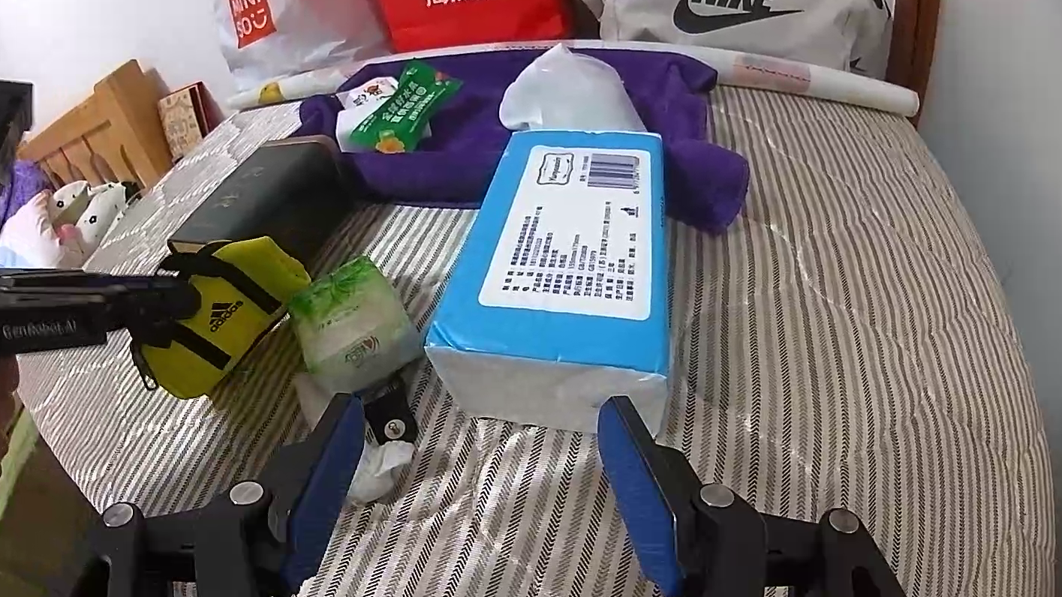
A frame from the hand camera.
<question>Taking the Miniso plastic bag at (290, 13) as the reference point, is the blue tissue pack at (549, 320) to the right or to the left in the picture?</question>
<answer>right</answer>
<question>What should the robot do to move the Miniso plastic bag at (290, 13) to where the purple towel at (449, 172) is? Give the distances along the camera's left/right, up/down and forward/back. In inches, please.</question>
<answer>right: 8.7 inches, down: 10.6 inches, back: 6.9 inches</answer>
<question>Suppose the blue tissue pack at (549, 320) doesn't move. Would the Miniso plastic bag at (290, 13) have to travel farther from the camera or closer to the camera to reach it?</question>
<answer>closer</answer>
